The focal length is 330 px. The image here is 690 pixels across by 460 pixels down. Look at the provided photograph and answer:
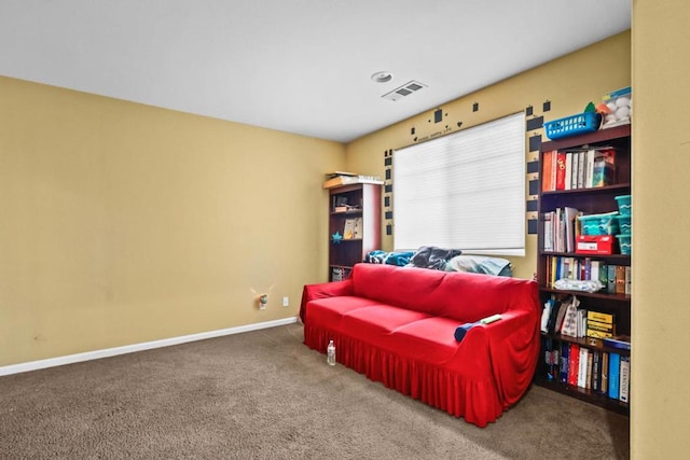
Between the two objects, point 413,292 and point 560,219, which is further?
point 413,292

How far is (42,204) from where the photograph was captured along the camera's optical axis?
3.01 metres

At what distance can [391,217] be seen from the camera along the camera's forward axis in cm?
427

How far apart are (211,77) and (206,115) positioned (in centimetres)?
105

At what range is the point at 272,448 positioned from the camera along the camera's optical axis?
5.91 feet

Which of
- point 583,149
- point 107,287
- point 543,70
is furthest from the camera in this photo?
point 107,287

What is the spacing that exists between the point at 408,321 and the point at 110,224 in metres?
3.07

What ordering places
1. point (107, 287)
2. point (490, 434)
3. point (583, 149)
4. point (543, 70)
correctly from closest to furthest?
point (490, 434)
point (583, 149)
point (543, 70)
point (107, 287)

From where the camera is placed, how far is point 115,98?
3.33 m

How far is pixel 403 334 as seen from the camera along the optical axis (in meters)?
2.41

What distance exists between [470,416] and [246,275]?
9.86 feet

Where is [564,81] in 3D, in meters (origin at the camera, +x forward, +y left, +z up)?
(2.62, -1.76, 1.19)

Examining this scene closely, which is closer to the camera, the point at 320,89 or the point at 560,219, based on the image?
the point at 560,219

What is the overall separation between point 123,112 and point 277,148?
1.73 m

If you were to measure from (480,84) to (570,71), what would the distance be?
0.72 m

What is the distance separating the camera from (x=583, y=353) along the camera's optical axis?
7.41ft

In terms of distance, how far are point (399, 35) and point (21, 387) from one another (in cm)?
396

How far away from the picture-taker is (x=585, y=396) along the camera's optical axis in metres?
2.22

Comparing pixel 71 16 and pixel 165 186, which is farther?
pixel 165 186

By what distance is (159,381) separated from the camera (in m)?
2.67

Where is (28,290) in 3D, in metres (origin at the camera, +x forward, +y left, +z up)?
(2.96, 2.86, -0.55)

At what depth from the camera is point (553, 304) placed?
2434 mm

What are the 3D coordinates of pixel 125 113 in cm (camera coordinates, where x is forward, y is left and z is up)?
(339, 227, 120)
